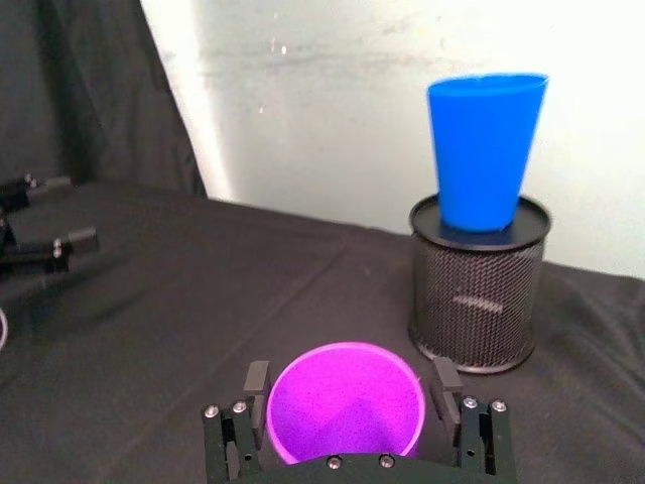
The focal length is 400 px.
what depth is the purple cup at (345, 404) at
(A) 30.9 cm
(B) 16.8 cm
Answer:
B
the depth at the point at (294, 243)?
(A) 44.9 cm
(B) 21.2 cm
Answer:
A
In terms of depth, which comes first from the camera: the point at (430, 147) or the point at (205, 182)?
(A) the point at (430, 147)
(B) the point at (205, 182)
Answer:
A
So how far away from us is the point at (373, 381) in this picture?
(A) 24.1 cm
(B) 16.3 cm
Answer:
B
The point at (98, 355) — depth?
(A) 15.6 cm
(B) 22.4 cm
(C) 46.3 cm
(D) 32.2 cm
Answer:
D
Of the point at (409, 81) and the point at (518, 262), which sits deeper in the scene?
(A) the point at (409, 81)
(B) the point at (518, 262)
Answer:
A
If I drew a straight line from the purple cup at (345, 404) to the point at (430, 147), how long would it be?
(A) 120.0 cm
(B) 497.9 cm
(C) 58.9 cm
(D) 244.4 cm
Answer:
C
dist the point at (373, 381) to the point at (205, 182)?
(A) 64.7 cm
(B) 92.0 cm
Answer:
B
